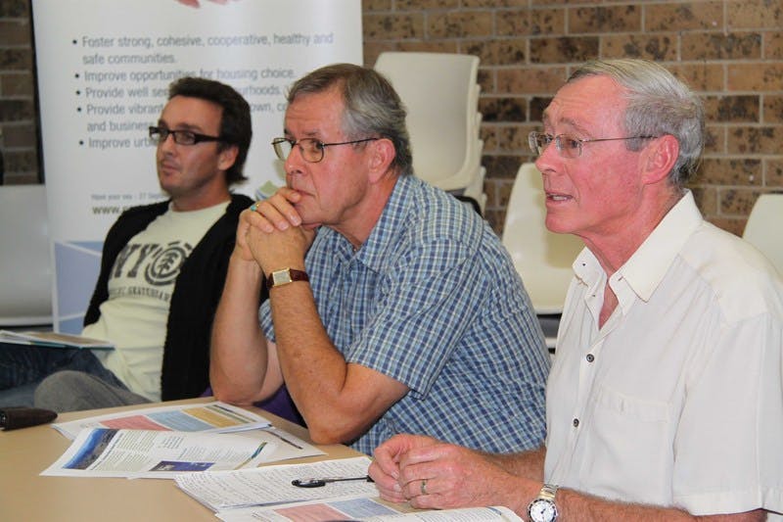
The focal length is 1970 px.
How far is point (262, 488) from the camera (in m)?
3.095
